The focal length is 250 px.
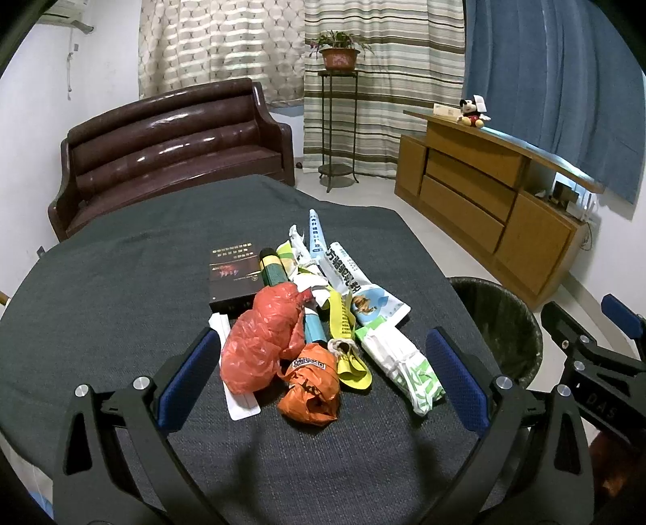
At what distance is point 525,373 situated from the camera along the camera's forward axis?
247mm

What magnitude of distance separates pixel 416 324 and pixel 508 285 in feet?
3.85

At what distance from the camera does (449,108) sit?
3.880 feet

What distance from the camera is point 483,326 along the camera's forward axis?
386 millimetres

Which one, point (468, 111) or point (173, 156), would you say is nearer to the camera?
point (468, 111)

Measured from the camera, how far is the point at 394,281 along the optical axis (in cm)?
25.4

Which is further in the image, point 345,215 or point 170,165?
point 170,165

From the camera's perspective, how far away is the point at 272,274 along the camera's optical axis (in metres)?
0.23

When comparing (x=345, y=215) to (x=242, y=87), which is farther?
(x=242, y=87)

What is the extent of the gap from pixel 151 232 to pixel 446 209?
147.2cm

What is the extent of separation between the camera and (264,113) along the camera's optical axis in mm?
1806

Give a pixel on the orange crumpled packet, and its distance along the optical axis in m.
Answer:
(313,387), 0.129 m

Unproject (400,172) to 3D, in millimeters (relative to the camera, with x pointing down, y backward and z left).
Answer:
(-659, -1701, -562)

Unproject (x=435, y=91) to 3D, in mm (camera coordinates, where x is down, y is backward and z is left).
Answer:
(-1349, -1493, -879)

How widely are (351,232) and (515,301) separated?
31.8cm

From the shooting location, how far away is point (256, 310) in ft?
0.57

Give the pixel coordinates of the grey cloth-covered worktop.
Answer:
(101, 303)

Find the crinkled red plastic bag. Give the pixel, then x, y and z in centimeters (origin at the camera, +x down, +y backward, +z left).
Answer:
(262, 343), at (5.3, -15.2, 4.0)

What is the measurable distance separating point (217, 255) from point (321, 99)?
2.14 metres

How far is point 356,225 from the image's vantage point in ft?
1.12
